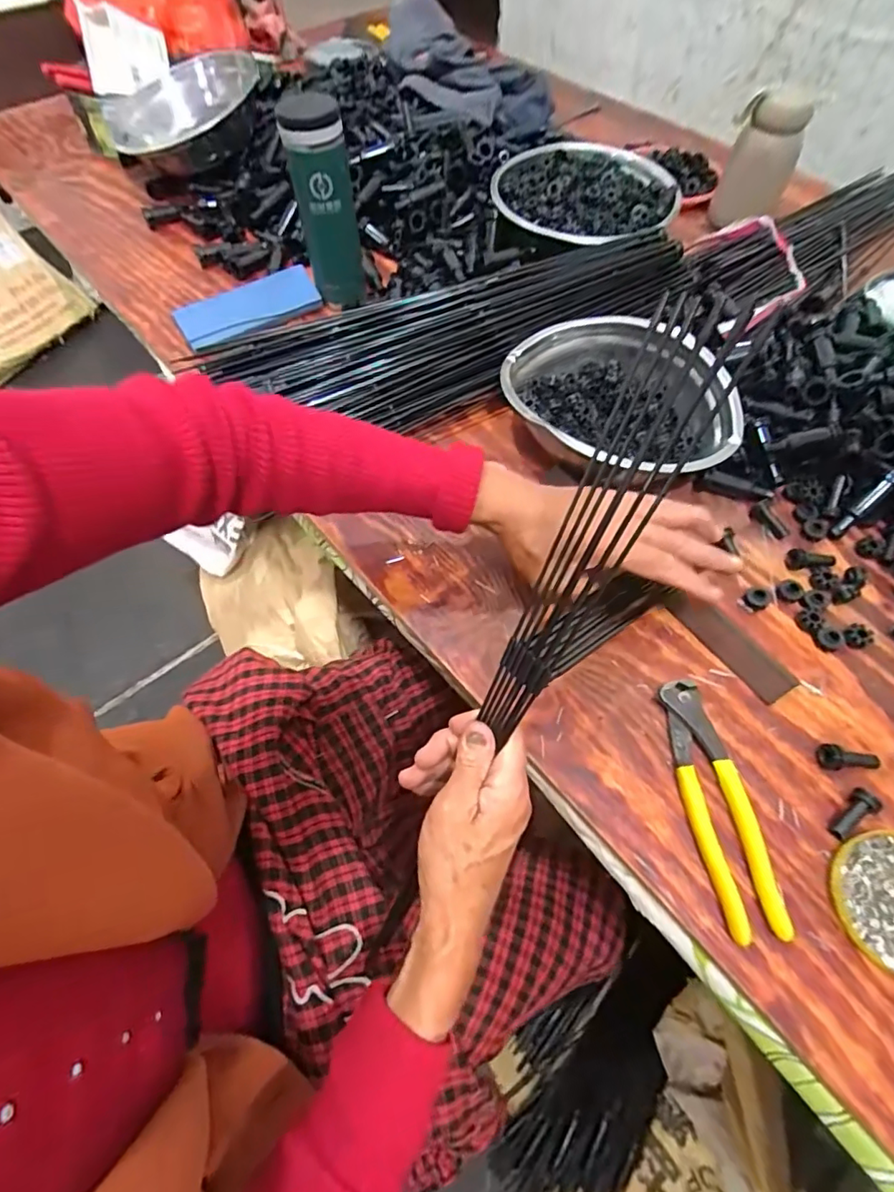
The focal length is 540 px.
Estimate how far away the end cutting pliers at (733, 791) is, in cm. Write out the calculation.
Edges: (666, 684), (751, 944)
Real size parallel to the image plane ~ 18.6 cm
Apparent size = sqrt((751 - 666)**2 + (944 - 684)**2) = 274 px
Depth = focal length * real size / apparent size = 540 * 18.6 / 274 = 36.7 cm
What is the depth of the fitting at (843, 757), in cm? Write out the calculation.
Edges: (814, 757), (878, 757)
Real size parallel to the image plane ~ 4.5 cm
Apparent size = 878 - 814 = 64 px
Depth = focal length * real size / apparent size = 540 * 4.5 / 64 = 38.0 cm
